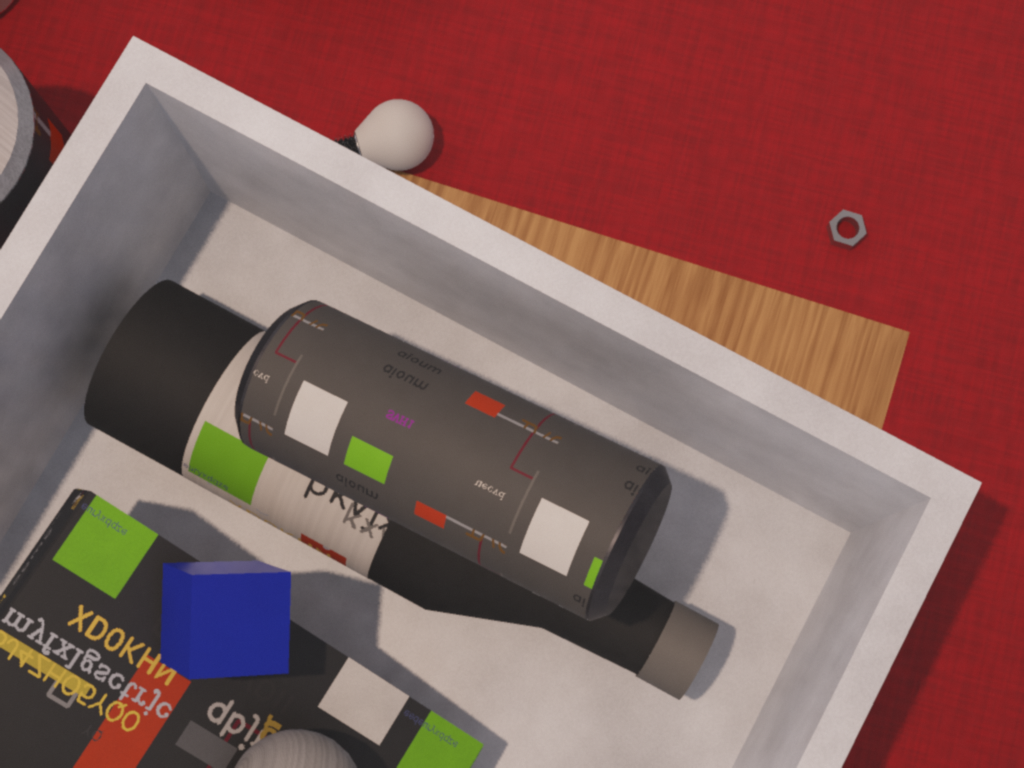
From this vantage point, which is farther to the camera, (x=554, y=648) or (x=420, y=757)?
(x=554, y=648)

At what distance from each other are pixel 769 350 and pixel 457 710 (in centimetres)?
18.0

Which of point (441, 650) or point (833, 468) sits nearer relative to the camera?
point (833, 468)

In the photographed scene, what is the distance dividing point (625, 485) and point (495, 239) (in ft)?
0.289

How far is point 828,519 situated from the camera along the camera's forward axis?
0.609 meters

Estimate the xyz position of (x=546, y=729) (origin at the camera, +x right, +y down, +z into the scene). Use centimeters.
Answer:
(1.3, 12.6, 59.8)

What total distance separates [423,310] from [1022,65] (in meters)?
0.257

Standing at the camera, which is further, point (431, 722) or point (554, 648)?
point (554, 648)

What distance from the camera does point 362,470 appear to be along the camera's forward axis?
0.503 meters

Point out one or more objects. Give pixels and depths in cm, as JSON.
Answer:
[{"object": "block", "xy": [225, 619], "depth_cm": 49.6}, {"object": "can", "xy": [452, 457], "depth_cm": 49.3}]

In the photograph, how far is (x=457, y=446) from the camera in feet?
1.618

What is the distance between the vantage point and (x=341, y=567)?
0.608 m

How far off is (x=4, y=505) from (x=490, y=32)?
0.260 m

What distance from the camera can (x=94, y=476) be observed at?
61.4cm

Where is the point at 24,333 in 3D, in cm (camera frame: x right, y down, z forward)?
(-15.8, -1.6, 52.9)

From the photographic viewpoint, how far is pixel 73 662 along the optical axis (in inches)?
20.20

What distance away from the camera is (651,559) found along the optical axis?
609 millimetres

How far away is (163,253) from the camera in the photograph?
618mm
